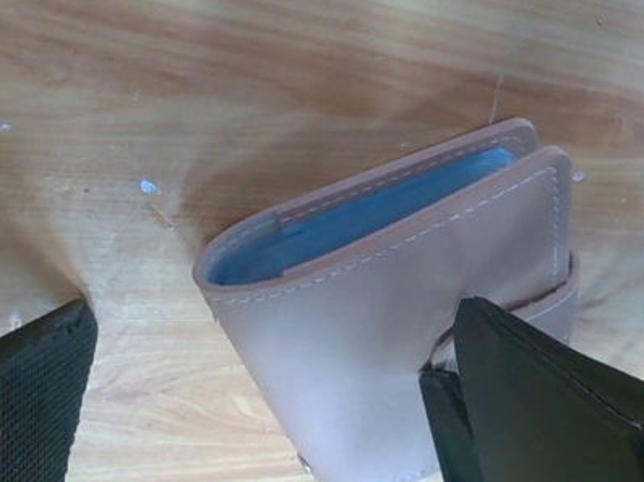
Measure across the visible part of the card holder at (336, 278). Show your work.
Physical size: about 7.7 cm
Opposite edges: (255, 379), (568, 252)
Apparent size = sqrt((568 - 255)^2 + (379 - 252)^2) = 338 px
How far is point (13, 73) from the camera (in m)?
0.111
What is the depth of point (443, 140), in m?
0.148
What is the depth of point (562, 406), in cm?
9.2
